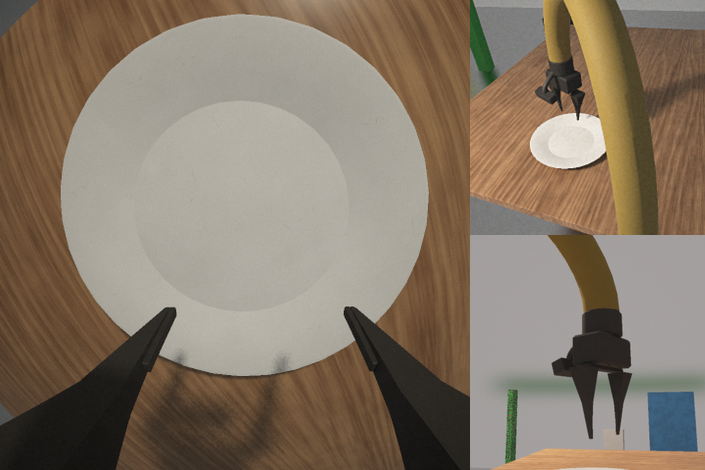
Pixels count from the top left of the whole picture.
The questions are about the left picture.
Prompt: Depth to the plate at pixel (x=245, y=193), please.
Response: About 183 mm

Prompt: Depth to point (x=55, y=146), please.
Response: About 186 mm

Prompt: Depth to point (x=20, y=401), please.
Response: About 309 mm

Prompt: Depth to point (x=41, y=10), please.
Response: About 150 mm

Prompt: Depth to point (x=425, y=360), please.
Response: About 221 mm

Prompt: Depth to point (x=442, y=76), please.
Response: About 146 mm

